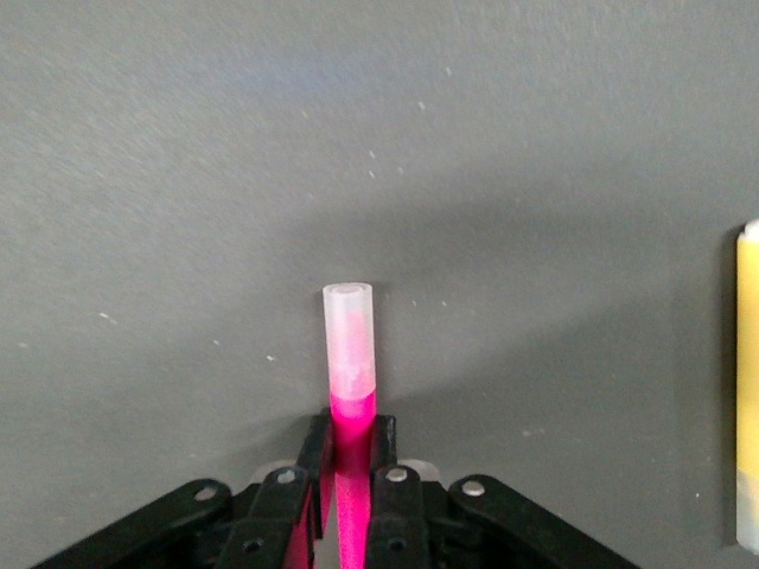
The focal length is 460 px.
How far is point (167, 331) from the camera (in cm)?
15.6
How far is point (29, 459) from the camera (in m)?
0.163
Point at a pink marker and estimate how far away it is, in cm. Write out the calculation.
Pixel: (349, 319)
Endpoints: (333, 426), (371, 425)
Size in the image = sqrt((371 - 333)**2 + (426 - 425)**2) = 38 px
Physical size ~ 1.3 cm
Depth = focal length * physical size / size in the image = 460 * 1.3 / 38 = 15.7 cm
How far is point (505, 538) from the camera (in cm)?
9.5
